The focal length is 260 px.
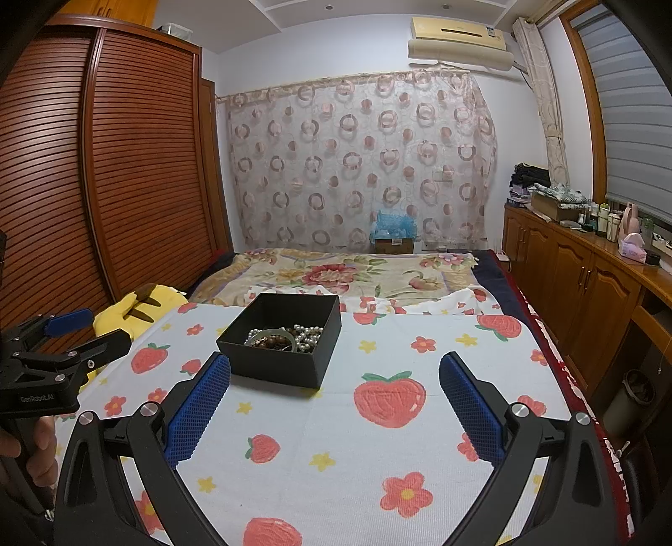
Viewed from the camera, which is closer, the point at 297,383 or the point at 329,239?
the point at 297,383

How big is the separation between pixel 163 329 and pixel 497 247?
7.748 feet

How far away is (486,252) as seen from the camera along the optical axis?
1.33 meters

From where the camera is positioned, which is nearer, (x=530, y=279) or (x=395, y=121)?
(x=530, y=279)

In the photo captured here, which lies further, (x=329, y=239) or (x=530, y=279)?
(x=329, y=239)

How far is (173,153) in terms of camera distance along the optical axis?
960mm

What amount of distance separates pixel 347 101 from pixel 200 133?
3.959 feet

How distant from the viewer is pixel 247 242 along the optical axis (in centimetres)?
239.9

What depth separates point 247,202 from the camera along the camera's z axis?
221.5cm

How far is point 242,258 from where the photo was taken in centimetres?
142.2

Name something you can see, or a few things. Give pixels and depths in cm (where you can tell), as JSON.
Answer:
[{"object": "yellow plush toy", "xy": [139, 311], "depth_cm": 62.2}, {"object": "black open box", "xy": [273, 366], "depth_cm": 27.9}, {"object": "slatted wooden wardrobe", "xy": [105, 168]}]

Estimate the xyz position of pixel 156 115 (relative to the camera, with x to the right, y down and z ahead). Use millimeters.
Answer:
(-812, -767, 781)

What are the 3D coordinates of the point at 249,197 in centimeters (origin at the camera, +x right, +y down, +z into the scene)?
(-78.0, -78.4, 219.6)

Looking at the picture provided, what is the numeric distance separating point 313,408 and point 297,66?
243.1 cm

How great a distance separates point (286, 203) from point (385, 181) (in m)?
0.87

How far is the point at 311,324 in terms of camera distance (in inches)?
15.07

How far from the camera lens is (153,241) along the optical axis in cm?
91.3

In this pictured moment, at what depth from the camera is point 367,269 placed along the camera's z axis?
129.4 cm
